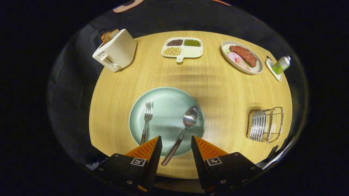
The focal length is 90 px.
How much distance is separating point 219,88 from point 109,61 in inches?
16.61

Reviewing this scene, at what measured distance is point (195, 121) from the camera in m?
0.218

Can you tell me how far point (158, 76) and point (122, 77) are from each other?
0.579ft

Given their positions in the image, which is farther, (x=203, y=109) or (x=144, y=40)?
(x=144, y=40)

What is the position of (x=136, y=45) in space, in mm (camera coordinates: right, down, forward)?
(-231, -370, 377)

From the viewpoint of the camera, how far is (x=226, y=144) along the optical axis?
8.19 inches

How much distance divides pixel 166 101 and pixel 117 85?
24.3 cm

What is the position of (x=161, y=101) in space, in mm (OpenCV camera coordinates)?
(-45, 1, 258)

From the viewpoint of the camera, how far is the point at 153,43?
1.167ft

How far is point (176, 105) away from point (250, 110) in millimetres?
247

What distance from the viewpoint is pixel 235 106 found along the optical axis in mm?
231

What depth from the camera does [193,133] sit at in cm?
22.1

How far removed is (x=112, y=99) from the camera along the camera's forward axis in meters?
0.303

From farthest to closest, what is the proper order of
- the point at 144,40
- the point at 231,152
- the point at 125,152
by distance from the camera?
the point at 144,40
the point at 125,152
the point at 231,152

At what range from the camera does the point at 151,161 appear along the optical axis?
0.074 metres

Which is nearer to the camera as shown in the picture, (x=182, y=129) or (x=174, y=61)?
(x=182, y=129)

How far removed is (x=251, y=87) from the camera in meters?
0.234
